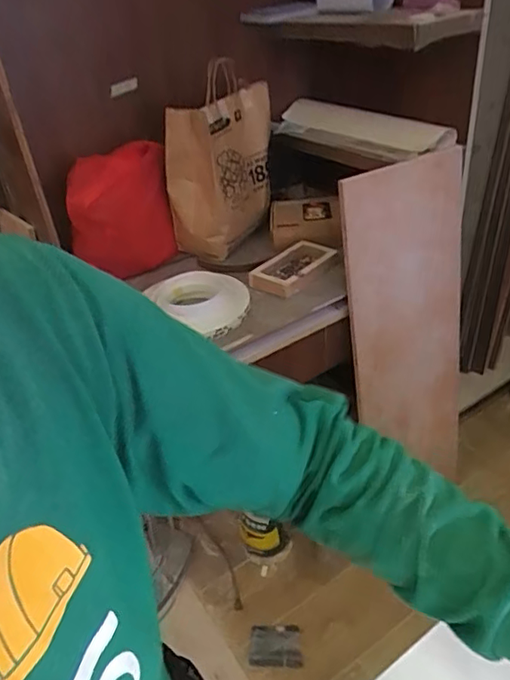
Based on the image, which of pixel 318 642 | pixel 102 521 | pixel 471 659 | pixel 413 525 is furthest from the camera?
pixel 318 642

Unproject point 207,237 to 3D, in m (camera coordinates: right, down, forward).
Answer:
(-0.126, -0.275, 1.441)

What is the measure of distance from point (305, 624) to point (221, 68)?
1.448 meters

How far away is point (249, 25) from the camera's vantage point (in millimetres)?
1501

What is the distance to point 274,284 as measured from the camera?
1310 millimetres

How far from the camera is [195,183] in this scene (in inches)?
55.00

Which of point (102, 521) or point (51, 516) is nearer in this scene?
point (51, 516)

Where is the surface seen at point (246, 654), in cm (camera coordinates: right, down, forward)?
(-2.3, 82.1, 140.9)

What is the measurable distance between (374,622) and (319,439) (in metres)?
1.262

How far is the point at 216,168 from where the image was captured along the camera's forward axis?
137.6 centimetres

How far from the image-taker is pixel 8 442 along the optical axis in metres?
0.231

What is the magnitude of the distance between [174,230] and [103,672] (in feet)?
4.406

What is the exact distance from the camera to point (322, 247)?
1437 millimetres

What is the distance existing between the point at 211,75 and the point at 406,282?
2.354 feet

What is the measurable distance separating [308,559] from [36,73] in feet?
5.271

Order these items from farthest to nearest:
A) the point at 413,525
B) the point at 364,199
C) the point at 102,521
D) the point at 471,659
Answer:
the point at 364,199 → the point at 471,659 → the point at 413,525 → the point at 102,521

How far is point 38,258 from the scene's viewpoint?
0.277 metres

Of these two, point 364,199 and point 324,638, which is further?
point 324,638

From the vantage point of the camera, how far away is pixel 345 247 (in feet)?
4.227

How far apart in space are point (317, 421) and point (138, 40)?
131.6 centimetres

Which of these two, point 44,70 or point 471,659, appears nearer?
point 471,659

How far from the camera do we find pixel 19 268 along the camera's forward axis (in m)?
0.265

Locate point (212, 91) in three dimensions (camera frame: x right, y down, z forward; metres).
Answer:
(-0.106, -0.621, 1.350)
